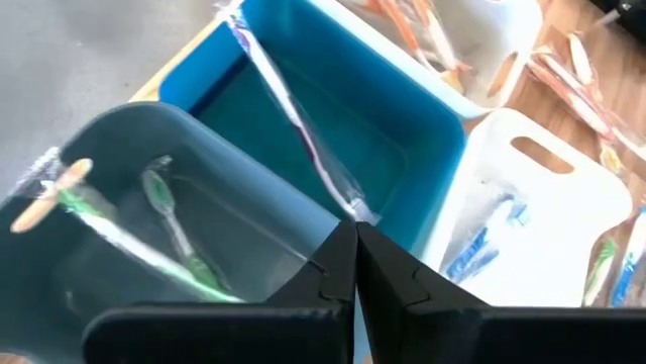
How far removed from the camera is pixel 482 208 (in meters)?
0.300

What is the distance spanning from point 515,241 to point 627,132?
230 mm

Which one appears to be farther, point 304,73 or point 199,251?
point 304,73

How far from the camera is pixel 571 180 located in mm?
269

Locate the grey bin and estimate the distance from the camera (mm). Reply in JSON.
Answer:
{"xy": [122, 152], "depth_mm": 192}

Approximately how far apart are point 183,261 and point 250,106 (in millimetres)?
129

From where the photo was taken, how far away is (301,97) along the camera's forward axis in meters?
0.284

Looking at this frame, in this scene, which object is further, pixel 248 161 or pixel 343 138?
pixel 343 138

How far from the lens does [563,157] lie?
0.257 m

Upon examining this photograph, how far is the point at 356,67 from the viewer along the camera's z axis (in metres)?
0.257

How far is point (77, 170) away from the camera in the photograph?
0.166 m

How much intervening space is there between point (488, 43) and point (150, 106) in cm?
28.9

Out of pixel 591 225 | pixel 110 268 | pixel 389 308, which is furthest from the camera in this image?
pixel 591 225

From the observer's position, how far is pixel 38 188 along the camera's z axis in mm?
154

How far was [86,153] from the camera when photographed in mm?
171

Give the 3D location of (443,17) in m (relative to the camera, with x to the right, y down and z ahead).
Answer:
(0.112, -0.157, 0.305)

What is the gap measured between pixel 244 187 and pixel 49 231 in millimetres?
108

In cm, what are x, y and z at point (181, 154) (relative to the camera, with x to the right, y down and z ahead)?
(-9.5, -2.0, 21.5)
